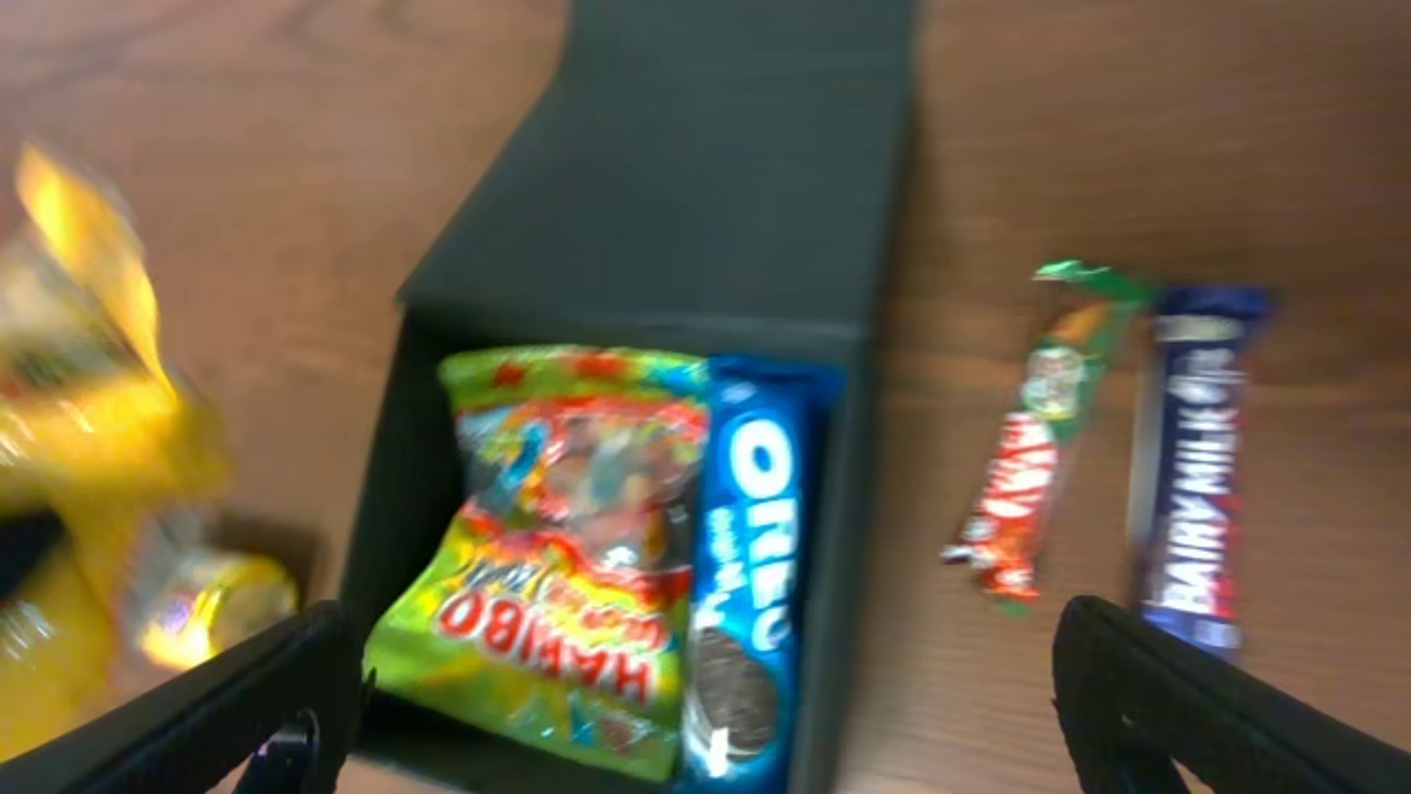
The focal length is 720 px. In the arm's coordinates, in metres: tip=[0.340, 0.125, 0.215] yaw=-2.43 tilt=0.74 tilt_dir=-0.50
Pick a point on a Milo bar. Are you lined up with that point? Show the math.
Milo bar: at (997, 543)
Where the gripper would land, going straight down: (864, 604)
Offset right in the picture ≈ 0.052 m
Offset up in the picture ≈ 0.024 m
Picture right, in the arm's axes = (cos(yaw), sin(yaw)) = (cos(-2.43), sin(-2.43)) = (-0.757, -0.653)
Picture up, in the arm's axes = (-sin(yaw), cos(yaw)) = (0.653, -0.757)
Move = offset right × picture right + offset up × picture up = 0.052 × (-0.757, -0.653) + 0.024 × (0.653, -0.757) = (-0.024, -0.052) m
New position = tip + move = (0.340, 0.125) + (-0.024, -0.052) = (0.316, 0.073) m
Distance to move = √((-0.024)² + (-0.052)²) = 0.057 m
Lined up (within 0.02 m)? 0.057 ≥ 0.02, so no
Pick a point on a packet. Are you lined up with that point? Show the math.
Packet: at (525, 640)
Where the gripper would land, going straight down: (864, 604)
Offset right in the picture ≈ -0.144 m
Offset up in the picture ≈ -0.017 m
Picture right, in the arm's axes = (cos(yaw), sin(yaw)) = (cos(-2.43), sin(-2.43)) = (-0.757, -0.653)
Picture up, in the arm's axes = (-sin(yaw), cos(yaw)) = (0.653, -0.757)
Move = offset right × picture right + offset up × picture up = -0.144 × (-0.757, -0.653) + (-0.017) × (0.653, -0.757) = (0.098, 0.107) m
New position = tip + move = (0.340, 0.125) + (0.098, 0.107) = (0.438, 0.232) m
Distance to move = √(0.098² + 0.107²) = 0.145 m
Lined up (within 0.02 m)? 0.145 ≥ 0.02, so no
